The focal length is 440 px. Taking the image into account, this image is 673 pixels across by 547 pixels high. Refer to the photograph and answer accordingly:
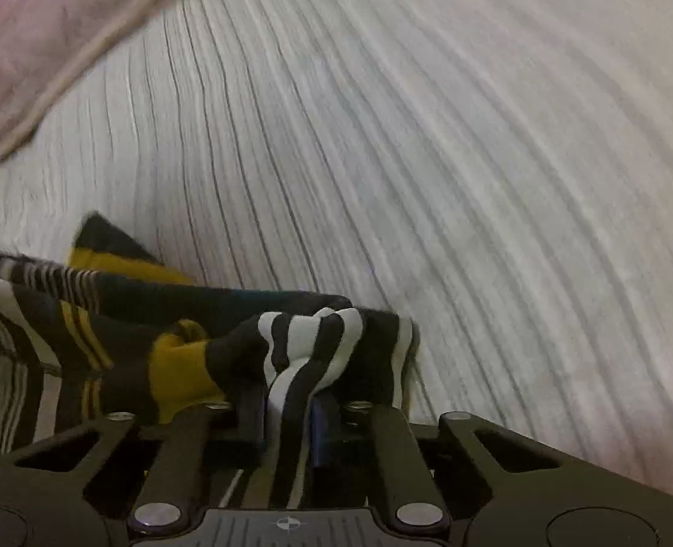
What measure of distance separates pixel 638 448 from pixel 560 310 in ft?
0.214

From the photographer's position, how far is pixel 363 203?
0.708 feet

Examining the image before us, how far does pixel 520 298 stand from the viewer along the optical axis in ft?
0.561

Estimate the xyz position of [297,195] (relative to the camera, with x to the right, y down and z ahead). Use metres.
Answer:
(-0.021, -0.041, 0.235)

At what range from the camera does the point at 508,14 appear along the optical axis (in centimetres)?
21.4

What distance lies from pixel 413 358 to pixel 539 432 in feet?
0.204

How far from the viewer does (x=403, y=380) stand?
18.2cm

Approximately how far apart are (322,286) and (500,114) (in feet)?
0.393

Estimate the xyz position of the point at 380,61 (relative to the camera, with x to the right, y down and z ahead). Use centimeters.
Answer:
(2.8, -12.2, 23.6)

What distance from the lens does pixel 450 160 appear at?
0.656ft

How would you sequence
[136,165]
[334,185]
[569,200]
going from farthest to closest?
[136,165] > [334,185] > [569,200]

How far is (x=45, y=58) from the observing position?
37.0 centimetres

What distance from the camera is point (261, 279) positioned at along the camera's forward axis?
0.225 metres

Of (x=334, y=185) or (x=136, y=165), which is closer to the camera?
(x=334, y=185)

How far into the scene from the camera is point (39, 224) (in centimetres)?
34.3

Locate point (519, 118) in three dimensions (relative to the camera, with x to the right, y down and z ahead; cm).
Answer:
(8.7, -7.1, 18.8)

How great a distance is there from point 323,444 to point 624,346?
0.131 m

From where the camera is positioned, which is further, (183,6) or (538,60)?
(183,6)

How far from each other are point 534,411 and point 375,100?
0.567 feet

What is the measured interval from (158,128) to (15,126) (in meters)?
0.257

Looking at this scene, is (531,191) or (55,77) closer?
(531,191)

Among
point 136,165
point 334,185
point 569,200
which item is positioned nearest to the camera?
point 569,200

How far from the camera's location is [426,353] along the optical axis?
18.2 centimetres
